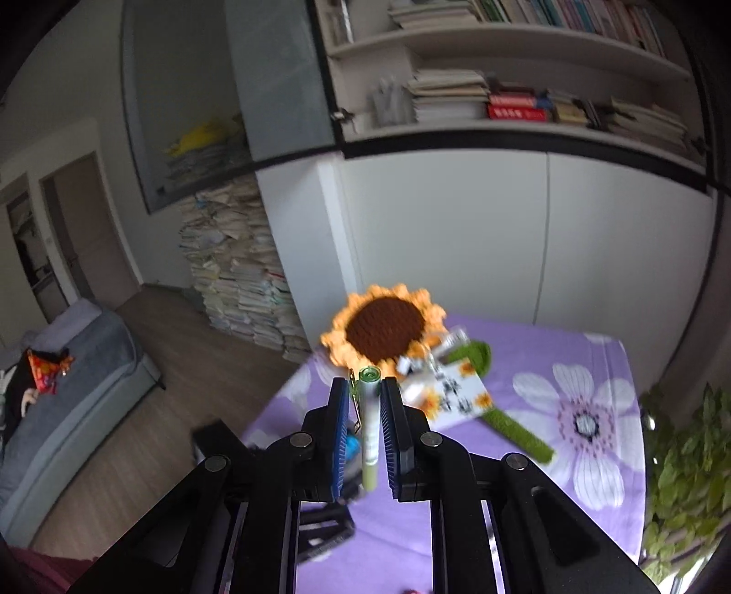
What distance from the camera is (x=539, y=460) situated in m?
0.259

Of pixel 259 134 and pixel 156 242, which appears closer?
pixel 259 134

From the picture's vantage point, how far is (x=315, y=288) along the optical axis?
882 mm

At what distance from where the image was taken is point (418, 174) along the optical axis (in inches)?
23.60

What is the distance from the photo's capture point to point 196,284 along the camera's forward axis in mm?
1485

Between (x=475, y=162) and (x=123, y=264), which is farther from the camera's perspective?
(x=123, y=264)

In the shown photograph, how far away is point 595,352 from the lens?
1.222ft

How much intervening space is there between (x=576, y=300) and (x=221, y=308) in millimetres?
1632

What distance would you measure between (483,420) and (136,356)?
4.819ft

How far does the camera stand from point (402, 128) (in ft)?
1.847

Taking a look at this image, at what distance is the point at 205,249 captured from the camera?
1.240 m

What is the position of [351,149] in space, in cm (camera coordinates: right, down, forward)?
(-3.2, -42.9, 65.5)

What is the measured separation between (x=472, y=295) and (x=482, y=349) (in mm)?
331

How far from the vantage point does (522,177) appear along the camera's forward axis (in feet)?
1.612

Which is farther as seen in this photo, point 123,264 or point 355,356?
point 123,264

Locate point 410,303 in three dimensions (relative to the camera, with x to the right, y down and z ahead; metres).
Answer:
(0.079, -0.016, 0.471)

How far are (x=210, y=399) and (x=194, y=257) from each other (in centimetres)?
76.8

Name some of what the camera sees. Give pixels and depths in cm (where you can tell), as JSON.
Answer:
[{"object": "green pen", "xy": [370, 430]}, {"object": "whole crochet sunflower", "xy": [384, 327], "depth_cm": 43.1}]
